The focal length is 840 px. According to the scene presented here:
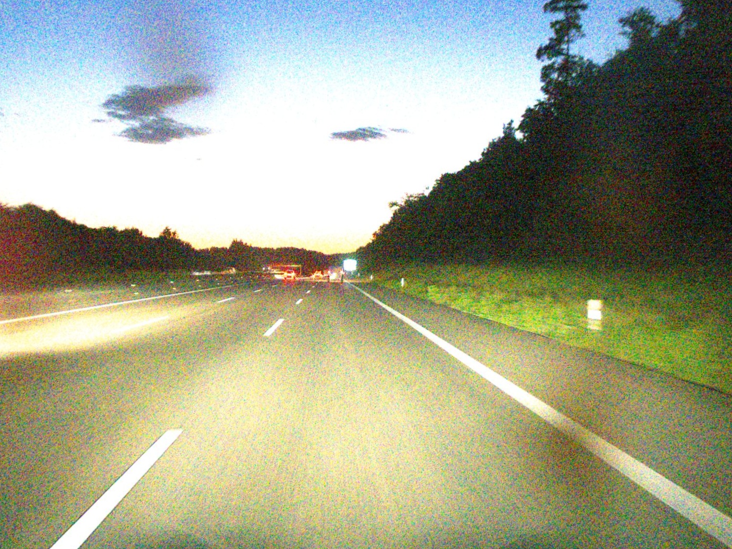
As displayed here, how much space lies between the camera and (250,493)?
5.76m

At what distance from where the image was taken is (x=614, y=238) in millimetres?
38457

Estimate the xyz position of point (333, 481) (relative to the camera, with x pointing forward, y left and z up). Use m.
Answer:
(6.07, 0.24, -1.42)

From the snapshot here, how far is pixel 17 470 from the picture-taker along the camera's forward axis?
6316mm

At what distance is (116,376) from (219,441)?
4710 mm

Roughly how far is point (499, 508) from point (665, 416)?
4547 mm

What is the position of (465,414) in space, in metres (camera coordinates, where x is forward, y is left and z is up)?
(9.12, -1.07, -1.44)

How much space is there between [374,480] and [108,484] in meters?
1.89

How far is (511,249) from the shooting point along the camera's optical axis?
59642mm

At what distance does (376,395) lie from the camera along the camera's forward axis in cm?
1039

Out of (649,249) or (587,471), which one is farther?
(649,249)

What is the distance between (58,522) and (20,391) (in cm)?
562

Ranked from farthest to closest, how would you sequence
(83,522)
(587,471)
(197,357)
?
(197,357)
(587,471)
(83,522)

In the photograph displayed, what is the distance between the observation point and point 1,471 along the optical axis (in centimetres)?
629

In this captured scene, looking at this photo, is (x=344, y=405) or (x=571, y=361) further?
(x=571, y=361)

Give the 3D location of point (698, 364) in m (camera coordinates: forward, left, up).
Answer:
(13.15, -5.16, -1.33)

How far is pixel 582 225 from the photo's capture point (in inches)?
1803

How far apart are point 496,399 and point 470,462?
144 inches

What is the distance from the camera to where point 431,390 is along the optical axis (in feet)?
35.9

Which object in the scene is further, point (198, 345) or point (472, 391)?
point (198, 345)

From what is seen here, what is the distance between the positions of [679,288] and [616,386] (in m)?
14.5

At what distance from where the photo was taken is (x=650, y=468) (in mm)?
6766

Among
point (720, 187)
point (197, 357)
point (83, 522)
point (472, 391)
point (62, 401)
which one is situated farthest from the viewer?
point (720, 187)
